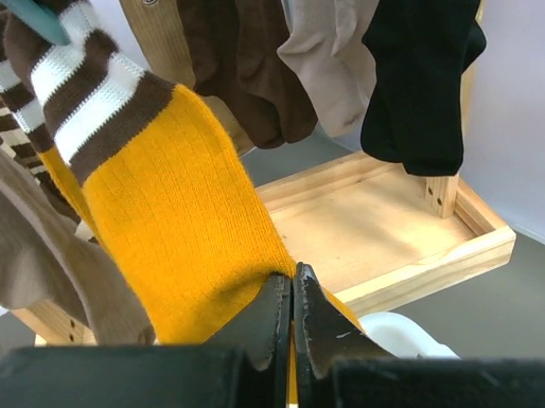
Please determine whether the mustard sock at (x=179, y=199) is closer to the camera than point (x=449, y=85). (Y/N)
Y
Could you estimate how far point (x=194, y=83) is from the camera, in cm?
Around 50.7 cm.
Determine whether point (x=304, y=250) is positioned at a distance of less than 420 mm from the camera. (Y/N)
N
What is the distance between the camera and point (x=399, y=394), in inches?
1.2 in or so.
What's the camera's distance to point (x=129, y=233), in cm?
About 15.1 cm.
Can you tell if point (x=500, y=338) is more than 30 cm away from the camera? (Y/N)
Y
